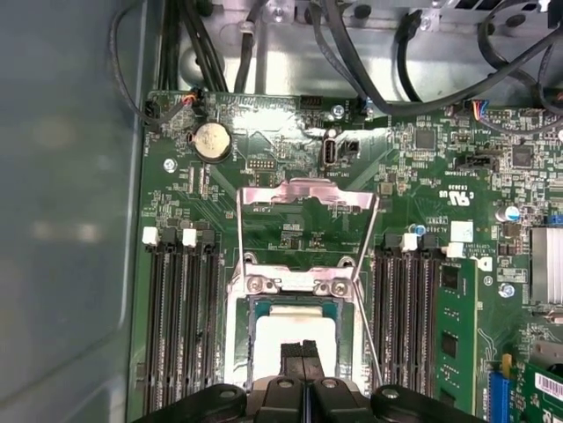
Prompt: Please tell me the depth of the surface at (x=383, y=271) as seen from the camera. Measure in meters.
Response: 0.194 meters from the camera.

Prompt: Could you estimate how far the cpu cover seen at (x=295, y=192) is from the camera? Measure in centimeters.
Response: 19.7 centimeters, roughly.

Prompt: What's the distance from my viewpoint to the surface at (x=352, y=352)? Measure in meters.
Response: Its depth is about 0.192 meters.

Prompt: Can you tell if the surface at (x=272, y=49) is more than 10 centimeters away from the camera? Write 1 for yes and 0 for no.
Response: 1

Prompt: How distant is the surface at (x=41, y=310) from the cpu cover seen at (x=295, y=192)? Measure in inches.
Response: Looks like 5.0 inches.

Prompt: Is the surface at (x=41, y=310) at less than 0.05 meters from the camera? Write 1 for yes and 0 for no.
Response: 0

